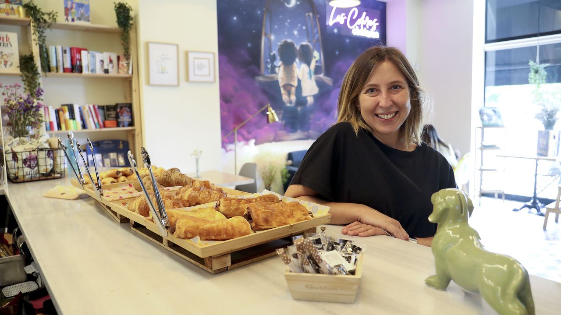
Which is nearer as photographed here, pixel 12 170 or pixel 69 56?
pixel 12 170

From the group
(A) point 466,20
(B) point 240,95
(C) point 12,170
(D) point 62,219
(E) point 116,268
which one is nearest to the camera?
(E) point 116,268

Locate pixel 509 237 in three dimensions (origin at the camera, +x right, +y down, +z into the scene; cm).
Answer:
(265, 92, 465)

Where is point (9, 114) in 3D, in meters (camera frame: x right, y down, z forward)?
(-1.99, -0.31, 2.95)

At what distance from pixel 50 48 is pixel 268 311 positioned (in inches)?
158

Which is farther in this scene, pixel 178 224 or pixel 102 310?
pixel 178 224

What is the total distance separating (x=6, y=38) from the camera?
3.68 m

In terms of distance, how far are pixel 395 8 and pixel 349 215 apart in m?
6.37

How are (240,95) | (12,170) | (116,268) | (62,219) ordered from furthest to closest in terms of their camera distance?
(240,95)
(12,170)
(62,219)
(116,268)

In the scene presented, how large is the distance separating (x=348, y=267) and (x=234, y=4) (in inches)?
193

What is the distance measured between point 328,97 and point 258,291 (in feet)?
18.4

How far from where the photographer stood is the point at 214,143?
4730 mm

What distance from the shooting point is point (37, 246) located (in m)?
1.26

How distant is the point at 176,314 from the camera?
809 mm

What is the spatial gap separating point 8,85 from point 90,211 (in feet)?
9.81

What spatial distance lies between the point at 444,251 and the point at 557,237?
4.78m

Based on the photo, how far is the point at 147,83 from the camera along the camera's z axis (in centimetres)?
422

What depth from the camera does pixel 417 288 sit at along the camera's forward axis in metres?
0.89

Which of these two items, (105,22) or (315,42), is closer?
(105,22)

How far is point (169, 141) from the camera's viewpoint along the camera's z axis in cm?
441

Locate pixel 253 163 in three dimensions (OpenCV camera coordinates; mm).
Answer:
(-308, 69, 4523)

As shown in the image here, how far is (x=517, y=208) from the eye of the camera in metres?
5.80

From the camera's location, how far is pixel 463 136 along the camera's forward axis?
649 cm
